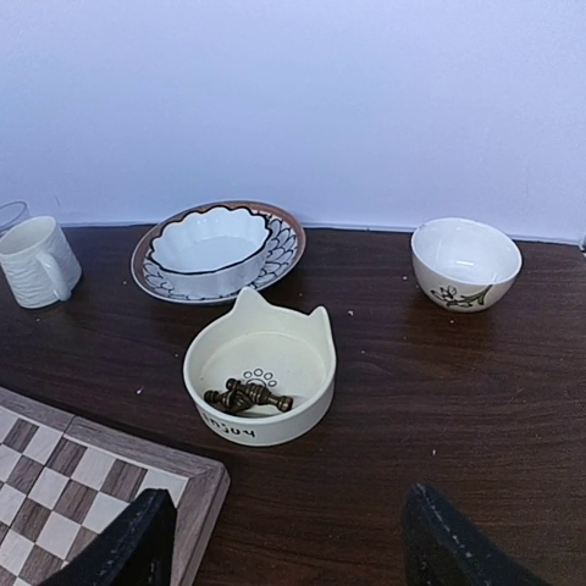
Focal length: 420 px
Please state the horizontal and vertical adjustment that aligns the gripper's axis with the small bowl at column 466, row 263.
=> In the gripper's own frame, pointing the fingers straight at the small bowl at column 466, row 263 calls for a shift of 8.0 inches to the right and 2.3 inches down.
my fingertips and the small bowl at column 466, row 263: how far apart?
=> About 16.0 inches straight-line.
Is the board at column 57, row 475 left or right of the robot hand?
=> Going by the photo, left.
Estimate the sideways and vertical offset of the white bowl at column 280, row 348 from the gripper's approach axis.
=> To center the white bowl at column 280, row 348 on the tool axis, the gripper moves 0.2 inches to the left and 4.6 inches down.
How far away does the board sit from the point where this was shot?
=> About 10.7 inches from the camera.
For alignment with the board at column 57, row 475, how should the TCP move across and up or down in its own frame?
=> The in-plane displacement from the gripper axis to the board at column 57, row 475 amounts to 7.1 inches to the left and 6.2 inches down.
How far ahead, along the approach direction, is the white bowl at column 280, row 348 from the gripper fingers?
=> About 10.5 inches.
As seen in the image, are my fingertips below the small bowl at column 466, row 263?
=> Yes.
